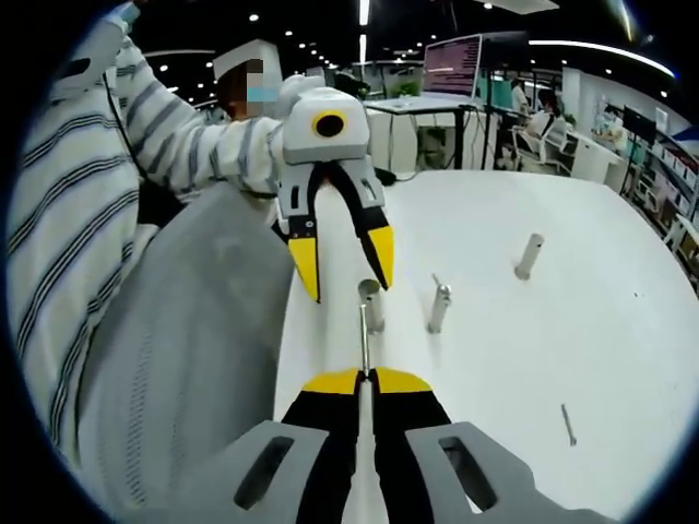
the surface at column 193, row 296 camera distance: 19.3 centimeters
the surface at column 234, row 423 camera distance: 17.3 centimeters
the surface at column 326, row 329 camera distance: 24.6 centimeters
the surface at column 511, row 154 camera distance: 184.4 centimeters
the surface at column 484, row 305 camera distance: 24.1 centimeters
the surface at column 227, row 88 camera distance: 53.0 centimeters
